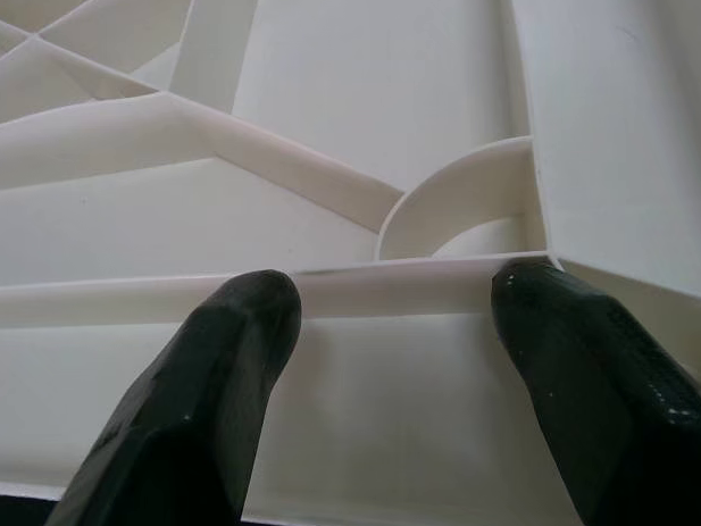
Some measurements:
### Which one's nearer, pixel (626,41) or pixel (225,303)?
Pixel (225,303).

### Which one's nearer, pixel (457,250) or pixel (21,331)?
Pixel (457,250).

### Where along the depth axis is pixel (465,239), counting from the camera? Round it.
12 cm.

### Let me check the distance from pixel (457,250) to pixel (21,331). Round it.
14 cm.

